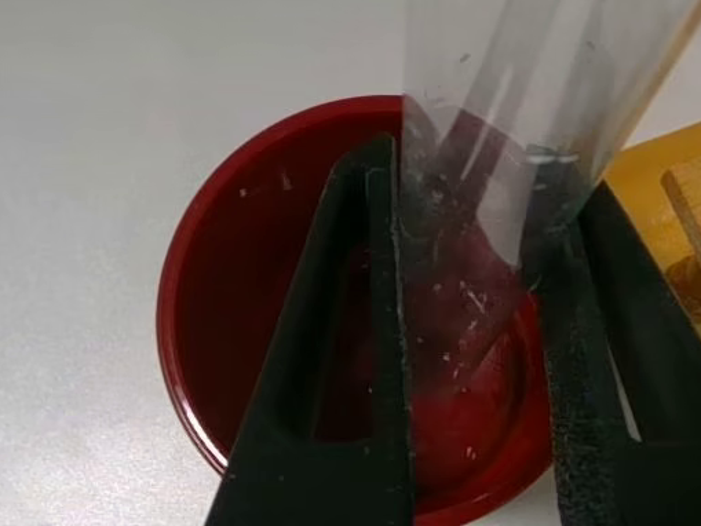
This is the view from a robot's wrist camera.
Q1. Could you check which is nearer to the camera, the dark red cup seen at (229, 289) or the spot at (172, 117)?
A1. The dark red cup seen at (229, 289)

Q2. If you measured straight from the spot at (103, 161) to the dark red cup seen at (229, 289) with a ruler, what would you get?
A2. Around 10.7 centimetres

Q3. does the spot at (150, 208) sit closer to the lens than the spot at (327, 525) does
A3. No

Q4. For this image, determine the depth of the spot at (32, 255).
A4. Around 26.8 centimetres

